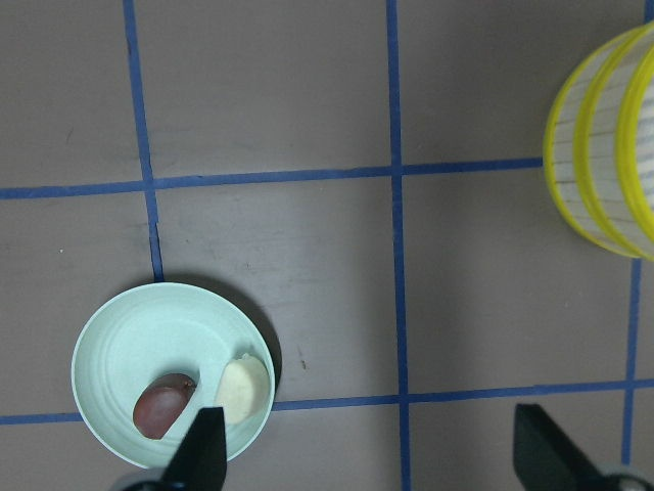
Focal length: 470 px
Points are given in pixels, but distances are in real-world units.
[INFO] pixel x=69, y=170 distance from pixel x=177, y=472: 424mm
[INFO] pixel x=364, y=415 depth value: 500mm
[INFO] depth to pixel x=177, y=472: 112mm
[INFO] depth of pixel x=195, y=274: 473mm
